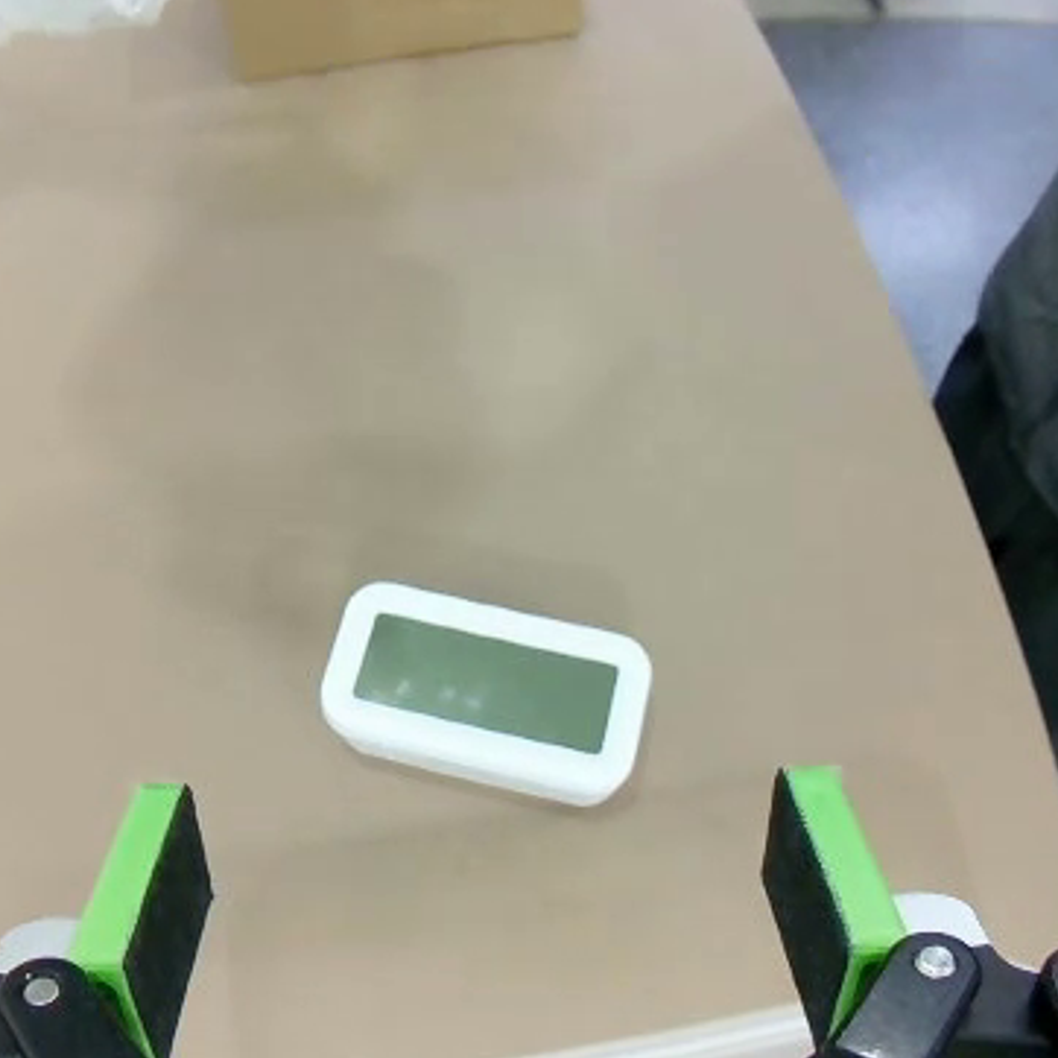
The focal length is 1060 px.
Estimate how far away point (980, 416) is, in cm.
73.5
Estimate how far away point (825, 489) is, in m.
0.53
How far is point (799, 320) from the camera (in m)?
0.58
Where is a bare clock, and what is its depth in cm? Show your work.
Position in the image: (489, 691)
Endpoints: (331, 658), (642, 729)
Span in the image = √((642 − 331)² + (729 − 658)²) = 319 px
Real span ≈ 13.6 cm
Distance from the camera = focal length × real span ÷ span in the image = 1060 × 13.6 ÷ 319 = 45.2 cm
